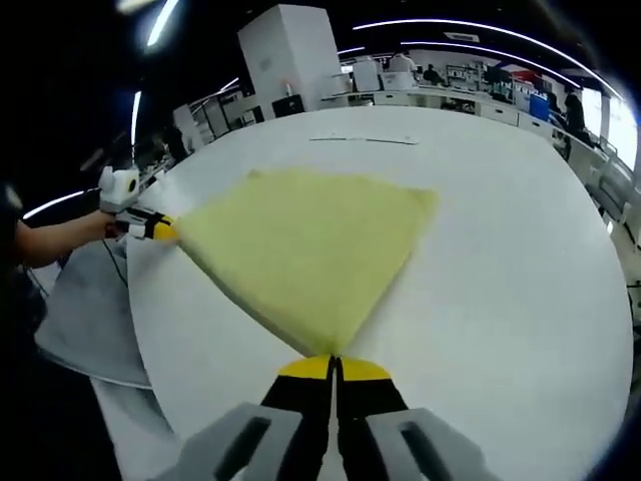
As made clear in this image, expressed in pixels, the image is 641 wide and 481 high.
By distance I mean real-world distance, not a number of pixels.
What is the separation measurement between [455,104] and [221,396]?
5.417 metres

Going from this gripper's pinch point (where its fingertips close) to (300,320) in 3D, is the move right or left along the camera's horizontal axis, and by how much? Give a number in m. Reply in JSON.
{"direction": "left", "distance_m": 0.034}

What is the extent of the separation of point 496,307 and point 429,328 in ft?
0.208

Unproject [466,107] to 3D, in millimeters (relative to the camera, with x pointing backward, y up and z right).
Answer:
(-3034, 3267, 2961)

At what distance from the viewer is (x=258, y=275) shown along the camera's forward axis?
0.669ft

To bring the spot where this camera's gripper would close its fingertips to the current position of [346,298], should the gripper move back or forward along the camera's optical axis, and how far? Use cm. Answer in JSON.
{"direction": "forward", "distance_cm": 2.5}

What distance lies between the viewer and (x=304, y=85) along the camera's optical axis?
207.4cm

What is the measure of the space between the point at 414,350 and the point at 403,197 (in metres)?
0.184

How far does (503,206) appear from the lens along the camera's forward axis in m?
0.202

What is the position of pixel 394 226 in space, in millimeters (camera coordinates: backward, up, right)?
(-211, 31, 66)

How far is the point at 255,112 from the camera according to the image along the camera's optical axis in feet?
8.972

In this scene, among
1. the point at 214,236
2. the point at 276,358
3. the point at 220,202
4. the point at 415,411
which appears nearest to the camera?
the point at 415,411

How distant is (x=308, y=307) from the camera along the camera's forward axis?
0.521 ft

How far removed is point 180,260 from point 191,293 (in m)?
0.091

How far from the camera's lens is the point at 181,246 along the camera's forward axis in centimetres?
28.8

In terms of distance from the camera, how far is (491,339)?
0.114 metres

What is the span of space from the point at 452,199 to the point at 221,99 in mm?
6595

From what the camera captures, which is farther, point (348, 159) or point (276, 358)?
point (348, 159)

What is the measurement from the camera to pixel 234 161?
578mm

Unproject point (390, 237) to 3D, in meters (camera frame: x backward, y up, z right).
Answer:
(-0.198, 0.018, 0.057)

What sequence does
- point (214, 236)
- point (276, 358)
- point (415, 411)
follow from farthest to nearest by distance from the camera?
point (214, 236), point (276, 358), point (415, 411)

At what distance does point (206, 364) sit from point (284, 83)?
3.169 metres

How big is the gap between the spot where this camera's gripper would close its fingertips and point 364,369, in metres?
0.036

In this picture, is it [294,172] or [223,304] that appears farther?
[294,172]

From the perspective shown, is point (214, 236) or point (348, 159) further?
point (348, 159)

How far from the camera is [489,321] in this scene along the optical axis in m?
0.123

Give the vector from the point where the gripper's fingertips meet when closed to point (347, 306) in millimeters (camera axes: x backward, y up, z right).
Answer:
(-21, 20, 0)
